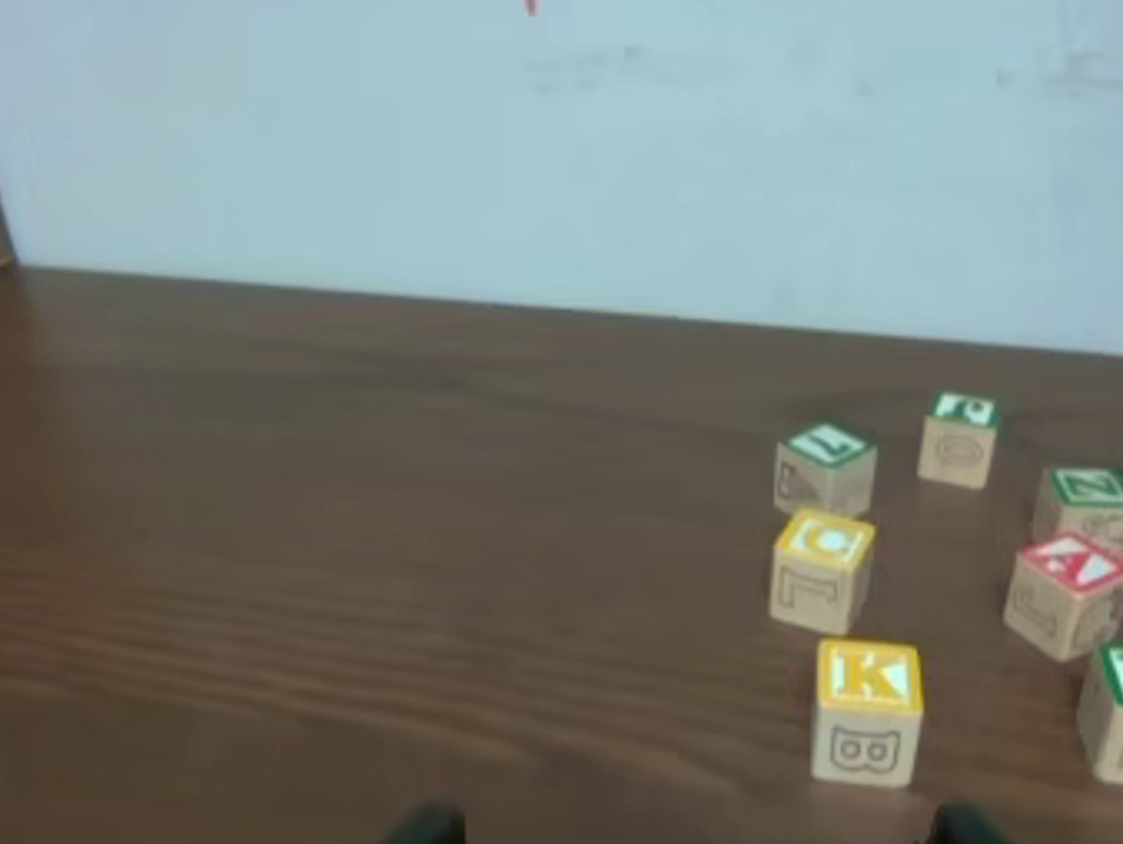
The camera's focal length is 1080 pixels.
- Could you tell me the width of the wooden cube at [865, 719]?
- 1.2 inches
- How far away does the wooden cube at [865, 719] sit from the point where this was shot?
- 12.2 inches
